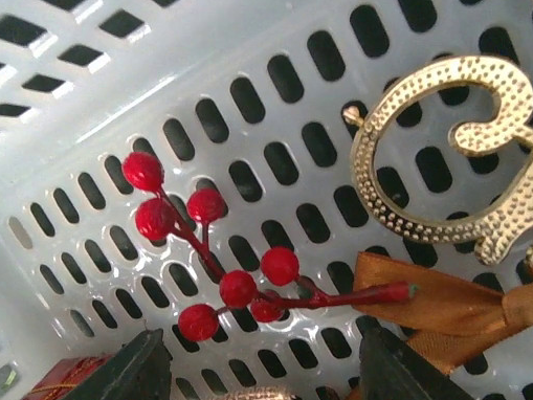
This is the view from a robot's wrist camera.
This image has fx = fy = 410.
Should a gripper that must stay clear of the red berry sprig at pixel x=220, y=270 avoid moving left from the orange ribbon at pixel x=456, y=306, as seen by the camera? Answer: yes
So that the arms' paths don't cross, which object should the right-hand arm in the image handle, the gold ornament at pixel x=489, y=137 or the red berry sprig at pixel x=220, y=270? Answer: the gold ornament
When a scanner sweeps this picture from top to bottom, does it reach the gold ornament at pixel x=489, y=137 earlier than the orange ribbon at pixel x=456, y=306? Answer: yes
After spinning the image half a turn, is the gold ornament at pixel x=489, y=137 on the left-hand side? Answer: yes
